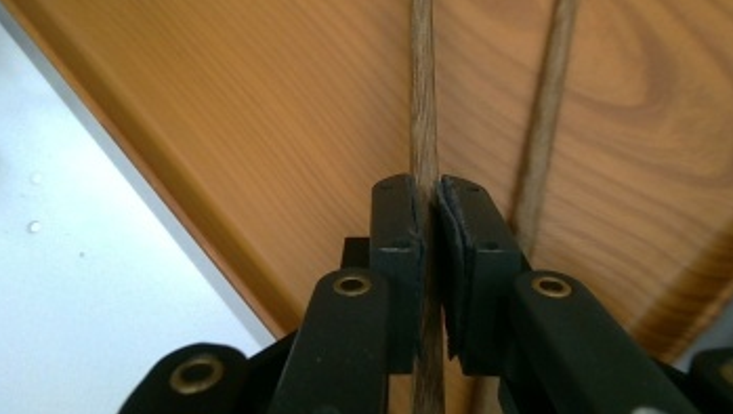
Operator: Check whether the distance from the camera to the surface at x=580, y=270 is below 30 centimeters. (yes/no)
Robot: yes
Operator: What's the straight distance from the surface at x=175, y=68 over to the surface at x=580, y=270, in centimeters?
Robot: 13.6 centimeters
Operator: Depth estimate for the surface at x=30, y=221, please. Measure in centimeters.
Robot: 13.9 centimeters
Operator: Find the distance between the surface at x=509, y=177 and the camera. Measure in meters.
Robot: 0.131 meters
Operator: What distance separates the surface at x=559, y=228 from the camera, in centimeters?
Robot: 12.7 centimeters
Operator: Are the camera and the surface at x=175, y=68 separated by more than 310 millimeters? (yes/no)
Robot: no
